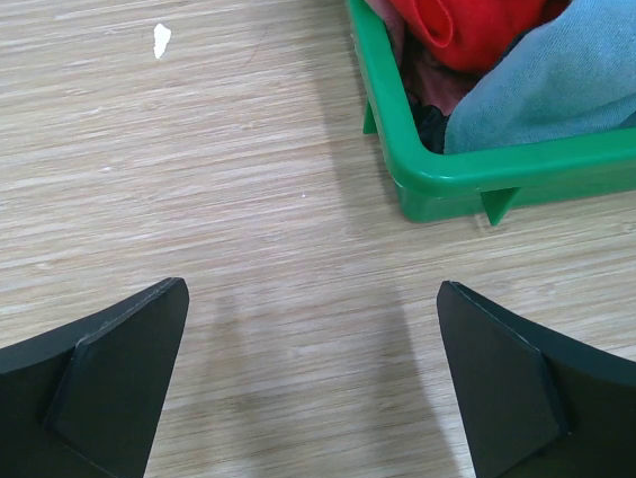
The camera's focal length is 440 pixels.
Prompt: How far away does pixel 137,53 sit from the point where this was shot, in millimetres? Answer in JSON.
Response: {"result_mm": 266}

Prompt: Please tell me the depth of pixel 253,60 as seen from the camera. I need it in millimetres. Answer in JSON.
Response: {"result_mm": 261}

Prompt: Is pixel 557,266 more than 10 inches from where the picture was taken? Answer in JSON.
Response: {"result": false}

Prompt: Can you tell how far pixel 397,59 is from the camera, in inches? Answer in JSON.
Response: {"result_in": 7.5}

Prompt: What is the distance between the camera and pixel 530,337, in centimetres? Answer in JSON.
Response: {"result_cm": 9.6}

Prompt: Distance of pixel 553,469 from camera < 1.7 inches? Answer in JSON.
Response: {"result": false}

